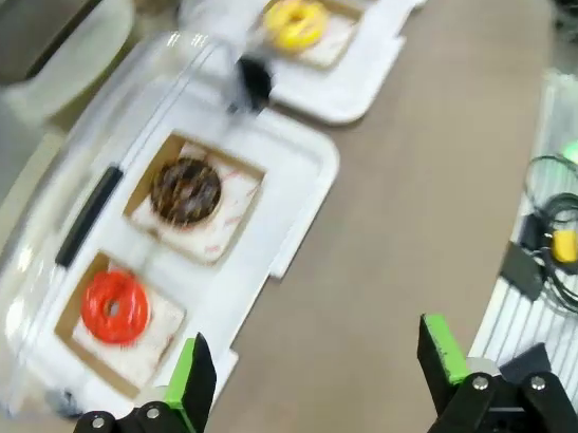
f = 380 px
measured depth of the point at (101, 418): 8.6 centimetres.
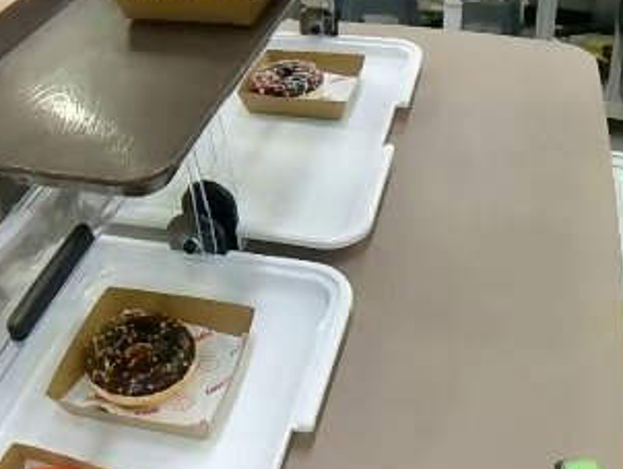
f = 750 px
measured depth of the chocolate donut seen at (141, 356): 59.0 centimetres.
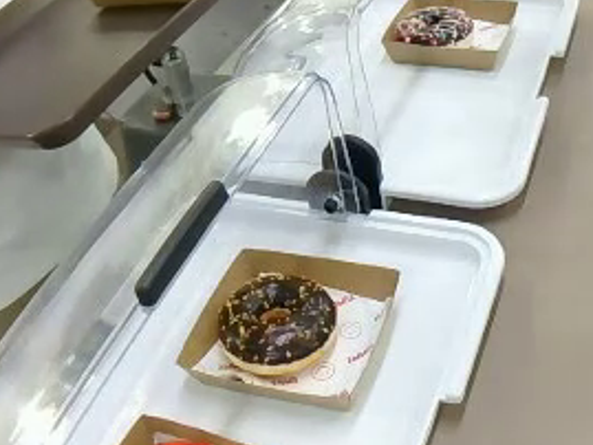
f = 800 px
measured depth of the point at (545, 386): 57.4 centimetres.
